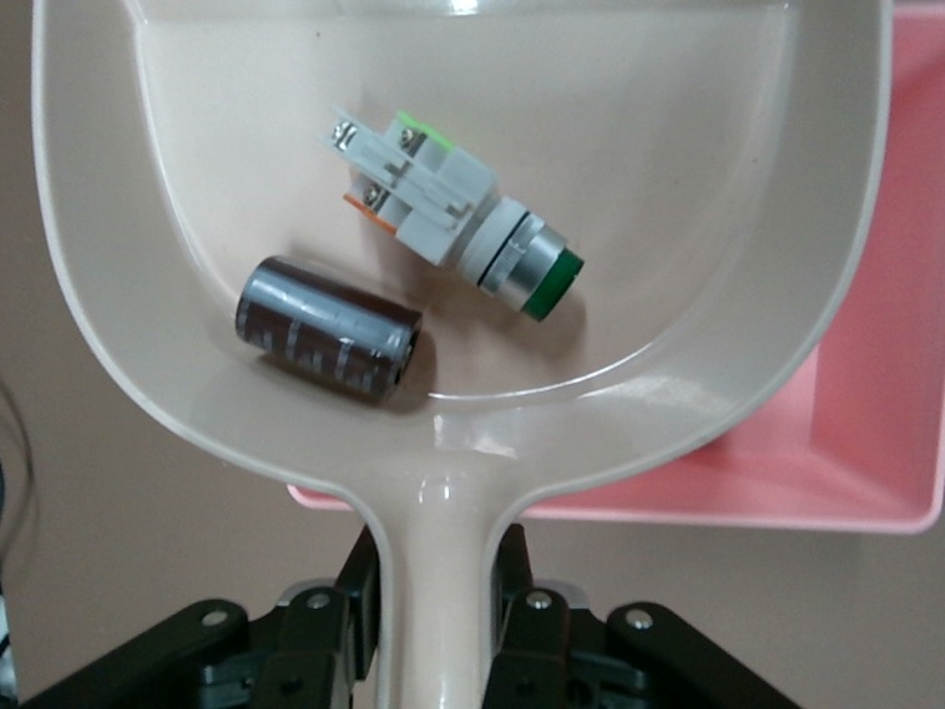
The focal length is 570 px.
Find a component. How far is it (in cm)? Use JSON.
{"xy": [421, 188], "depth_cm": 19.2}
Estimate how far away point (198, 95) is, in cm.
20.5
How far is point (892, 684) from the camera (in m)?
0.385
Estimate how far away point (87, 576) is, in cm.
41.4
